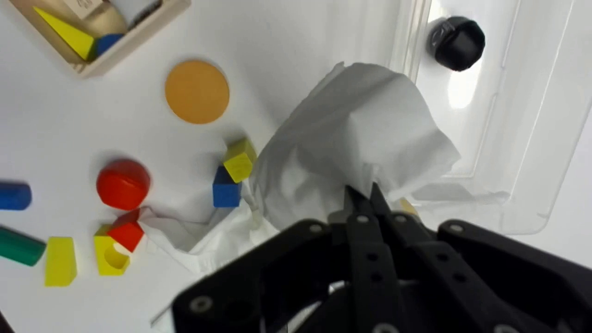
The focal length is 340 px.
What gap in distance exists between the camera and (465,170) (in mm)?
491

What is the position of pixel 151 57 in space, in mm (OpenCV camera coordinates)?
(-167, -125, 385)

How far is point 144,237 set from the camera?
0.47m

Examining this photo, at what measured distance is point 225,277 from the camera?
0.10m

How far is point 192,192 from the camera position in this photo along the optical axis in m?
0.45

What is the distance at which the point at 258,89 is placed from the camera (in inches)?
16.18

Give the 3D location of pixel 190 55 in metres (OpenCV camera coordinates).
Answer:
(-0.124, -0.128, 0.389)

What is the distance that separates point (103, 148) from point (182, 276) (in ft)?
0.69

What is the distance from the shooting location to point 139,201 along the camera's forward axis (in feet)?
1.36

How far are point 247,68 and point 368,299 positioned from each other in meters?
0.36

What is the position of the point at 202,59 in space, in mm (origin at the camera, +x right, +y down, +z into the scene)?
(-111, -124, 392)

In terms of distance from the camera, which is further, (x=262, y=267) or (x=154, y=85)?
(x=154, y=85)

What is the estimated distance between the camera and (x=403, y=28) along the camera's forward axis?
40.3cm

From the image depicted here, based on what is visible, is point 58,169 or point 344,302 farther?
point 58,169

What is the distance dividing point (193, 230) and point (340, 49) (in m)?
0.30

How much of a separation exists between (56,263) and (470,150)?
1.911ft

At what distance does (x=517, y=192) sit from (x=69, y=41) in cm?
55.1

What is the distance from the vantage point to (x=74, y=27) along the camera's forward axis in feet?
1.13

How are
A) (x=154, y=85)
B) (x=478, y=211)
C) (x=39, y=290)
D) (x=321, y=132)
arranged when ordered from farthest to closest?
(x=39, y=290) > (x=478, y=211) > (x=154, y=85) > (x=321, y=132)

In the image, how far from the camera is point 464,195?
461mm

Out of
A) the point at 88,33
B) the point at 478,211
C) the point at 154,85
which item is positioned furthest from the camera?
the point at 478,211

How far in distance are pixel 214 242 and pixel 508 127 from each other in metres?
0.42

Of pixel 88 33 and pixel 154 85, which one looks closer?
pixel 88 33
